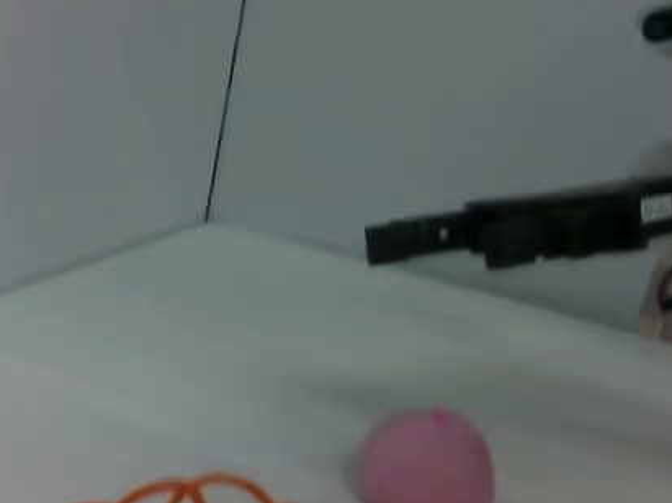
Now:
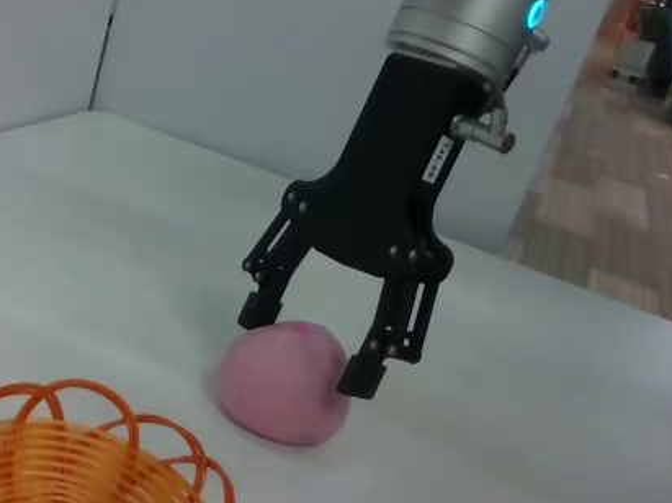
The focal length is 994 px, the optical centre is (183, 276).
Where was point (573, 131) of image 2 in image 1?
out of view
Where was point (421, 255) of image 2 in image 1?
moved
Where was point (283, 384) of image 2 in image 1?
[422, 470]
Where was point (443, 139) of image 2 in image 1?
moved
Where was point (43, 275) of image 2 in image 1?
[176, 379]
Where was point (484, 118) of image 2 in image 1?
moved
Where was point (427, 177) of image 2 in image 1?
moved
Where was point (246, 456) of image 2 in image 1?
out of view
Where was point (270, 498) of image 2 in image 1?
out of view
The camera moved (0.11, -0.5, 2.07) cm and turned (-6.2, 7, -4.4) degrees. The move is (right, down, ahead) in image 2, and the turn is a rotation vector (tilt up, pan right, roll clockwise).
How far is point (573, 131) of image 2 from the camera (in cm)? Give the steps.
Match in image 1: out of view, so can't triangulate
Depth by eye: about 419.5 cm
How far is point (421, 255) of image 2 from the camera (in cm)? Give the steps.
Match in image 1: it moved, so can't triangulate
Depth by eye: about 42.7 cm
